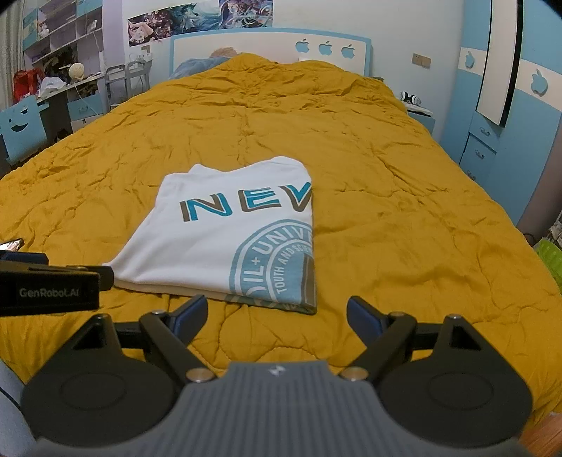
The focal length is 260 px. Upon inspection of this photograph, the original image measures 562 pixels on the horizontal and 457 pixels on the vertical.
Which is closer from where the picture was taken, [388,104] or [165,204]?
[165,204]

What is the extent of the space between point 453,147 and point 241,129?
1.770m

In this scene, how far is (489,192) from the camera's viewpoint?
1.277m

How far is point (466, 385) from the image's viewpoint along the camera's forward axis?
0.044 m

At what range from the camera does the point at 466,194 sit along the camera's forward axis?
0.493 m

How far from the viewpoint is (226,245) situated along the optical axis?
30.7cm

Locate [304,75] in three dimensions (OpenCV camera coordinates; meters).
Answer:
(0.161, -0.929, 1.302)

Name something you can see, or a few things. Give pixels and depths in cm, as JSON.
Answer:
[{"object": "headboard", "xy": [270, 47], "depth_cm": 157.3}]

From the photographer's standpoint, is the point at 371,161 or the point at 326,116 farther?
the point at 326,116

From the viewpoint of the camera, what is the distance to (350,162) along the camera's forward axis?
0.586 metres

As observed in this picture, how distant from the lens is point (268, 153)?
61.4 centimetres

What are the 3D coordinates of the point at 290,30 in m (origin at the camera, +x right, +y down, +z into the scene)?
(0.105, -1.508, 1.479)

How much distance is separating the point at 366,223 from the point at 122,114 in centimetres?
113.9

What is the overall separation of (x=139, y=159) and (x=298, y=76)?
3.661 ft

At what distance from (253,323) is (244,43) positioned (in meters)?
2.038

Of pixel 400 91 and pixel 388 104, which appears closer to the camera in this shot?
pixel 388 104

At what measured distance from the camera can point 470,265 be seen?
0.308 meters

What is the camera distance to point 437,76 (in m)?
1.513
